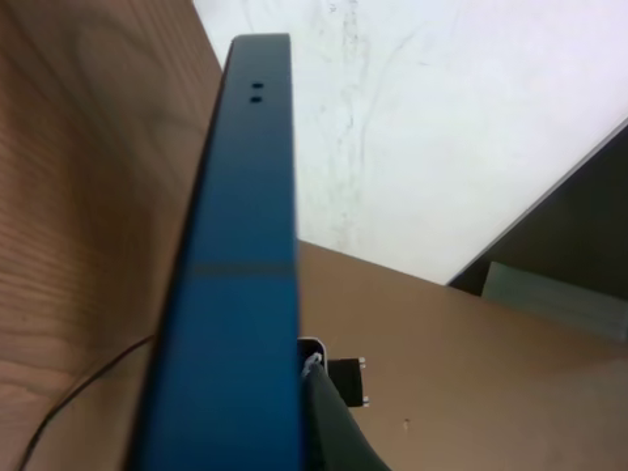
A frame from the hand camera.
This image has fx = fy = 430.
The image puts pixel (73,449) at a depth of 396 millimetres.
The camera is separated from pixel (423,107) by 404 millimetres.
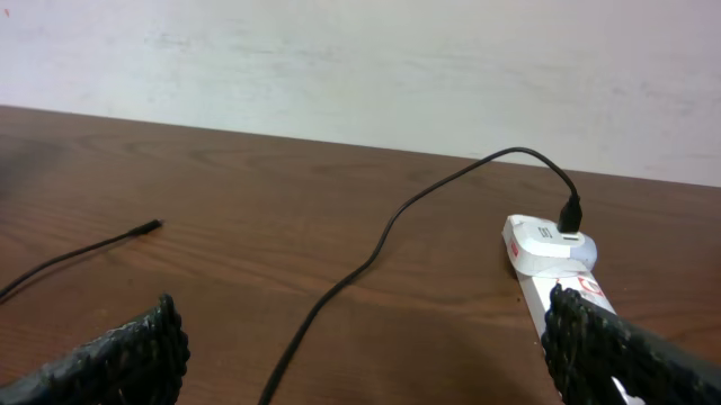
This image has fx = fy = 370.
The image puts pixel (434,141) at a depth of 598 millimetres.
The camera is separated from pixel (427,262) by 373 millimetres.
